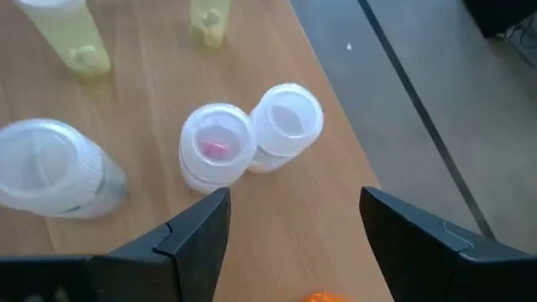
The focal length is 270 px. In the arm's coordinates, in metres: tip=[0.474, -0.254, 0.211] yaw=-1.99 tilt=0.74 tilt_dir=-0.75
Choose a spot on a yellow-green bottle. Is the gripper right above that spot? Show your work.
Yellow-green bottle: pixel (204, 22)
Going straight down, the gripper lands at: (258, 215)
Error right in the image: about -0.045 m
Error up in the image: about 0.111 m
Image right, in the arm's axes = (cos(yaw), sin(yaw)) = (cos(-1.99), sin(-1.99)) = (-0.407, -0.913)
Image up, in the arm's axes = (-sin(yaw), cos(yaw)) = (0.913, -0.407)
Move = error right * image right + error up * image up = -0.045 * (-0.407, -0.913) + 0.111 * (0.913, -0.407) = (0.120, -0.004) m
New position = tip + move = (0.474, -0.254) + (0.120, -0.004) = (0.594, -0.258) m
Length of the move = sqrt(0.120^2 + (-0.004)^2) = 0.120 m
Lined up (within 0.02 m)? 0.120 >= 0.02, so no
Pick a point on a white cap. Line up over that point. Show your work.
White cap: pixel (216, 143)
Going straight down, the gripper lands at: (258, 215)
Error right in the image: about -0.034 m
Error up in the image: about 0.022 m
Image right, in the arm's axes = (cos(yaw), sin(yaw)) = (cos(-1.99), sin(-1.99)) = (-0.407, -0.913)
Image up, in the arm's axes = (-sin(yaw), cos(yaw)) = (0.913, -0.407)
Move = error right * image right + error up * image up = -0.034 * (-0.407, -0.913) + 0.022 * (0.913, -0.407) = (0.034, 0.022) m
New position = tip + move = (0.474, -0.254) + (0.034, 0.022) = (0.508, -0.232) m
Length of the move = sqrt(0.034^2 + 0.022^2) = 0.040 m
Lined up before moving (within 0.02 m)? 0.040 >= 0.02, so no
